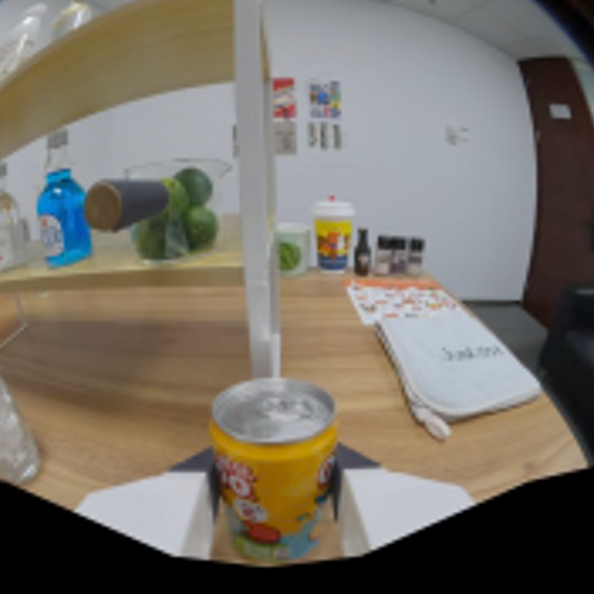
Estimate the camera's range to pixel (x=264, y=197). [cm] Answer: About 12.5 centimetres.
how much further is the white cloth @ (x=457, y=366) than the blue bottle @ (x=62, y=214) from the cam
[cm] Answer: Roughly 15.0 centimetres.
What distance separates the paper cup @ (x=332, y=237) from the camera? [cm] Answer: About 57.0 centimetres from the camera.
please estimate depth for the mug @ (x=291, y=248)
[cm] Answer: I'd say 57.2 centimetres.
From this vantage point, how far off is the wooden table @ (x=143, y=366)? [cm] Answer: Maybe 30.9 centimetres.
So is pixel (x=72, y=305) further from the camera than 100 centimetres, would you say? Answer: no
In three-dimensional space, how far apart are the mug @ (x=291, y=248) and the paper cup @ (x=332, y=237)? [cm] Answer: About 8.2 centimetres apart.
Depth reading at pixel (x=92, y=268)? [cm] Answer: 14.5 centimetres from the camera.
